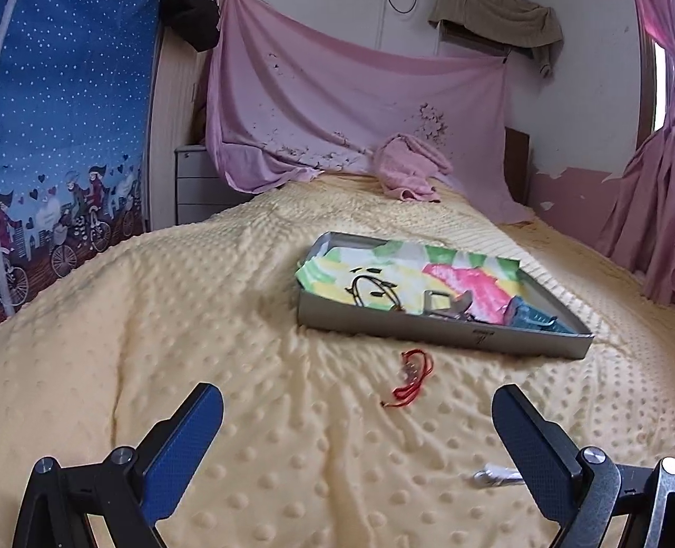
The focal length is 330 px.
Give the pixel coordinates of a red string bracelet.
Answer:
(412, 379)

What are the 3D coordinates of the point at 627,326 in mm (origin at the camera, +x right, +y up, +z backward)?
(677, -111, -526)

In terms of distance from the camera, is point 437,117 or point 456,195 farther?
point 437,117

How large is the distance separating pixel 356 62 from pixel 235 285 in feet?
5.552

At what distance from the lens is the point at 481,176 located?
1654mm

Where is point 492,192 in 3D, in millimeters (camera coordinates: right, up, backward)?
(837, 455, -1590)

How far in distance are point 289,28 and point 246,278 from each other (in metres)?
1.761

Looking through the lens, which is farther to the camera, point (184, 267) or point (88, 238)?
point (88, 238)

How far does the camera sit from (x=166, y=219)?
1.365 meters

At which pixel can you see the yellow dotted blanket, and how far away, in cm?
[205, 323], 27.3 cm

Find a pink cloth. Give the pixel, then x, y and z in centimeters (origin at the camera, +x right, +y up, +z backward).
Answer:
(408, 170), at (28.9, 43.1, -127.8)

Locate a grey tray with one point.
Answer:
(442,331)

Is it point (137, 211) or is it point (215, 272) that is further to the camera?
point (137, 211)

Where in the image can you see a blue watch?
[535, 316]

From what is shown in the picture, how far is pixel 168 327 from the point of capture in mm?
256

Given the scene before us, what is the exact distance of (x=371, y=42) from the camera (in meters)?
1.530

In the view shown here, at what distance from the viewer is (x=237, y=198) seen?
4.551 feet

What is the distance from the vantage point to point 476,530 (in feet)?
0.421

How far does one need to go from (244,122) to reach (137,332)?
54.23 inches

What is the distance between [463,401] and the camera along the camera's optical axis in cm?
22.6

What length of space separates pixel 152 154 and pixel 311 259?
1169 millimetres

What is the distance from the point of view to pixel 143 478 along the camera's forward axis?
54 millimetres
